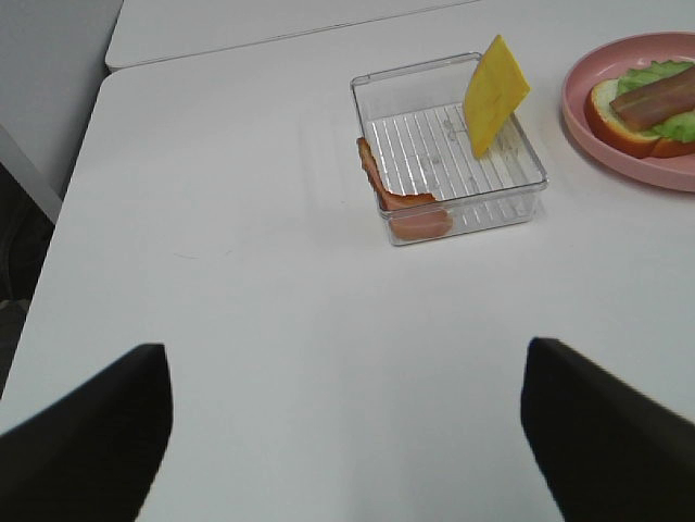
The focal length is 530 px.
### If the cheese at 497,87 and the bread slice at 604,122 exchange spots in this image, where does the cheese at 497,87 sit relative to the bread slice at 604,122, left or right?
right

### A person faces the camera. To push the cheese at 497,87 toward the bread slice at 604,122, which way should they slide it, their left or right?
left

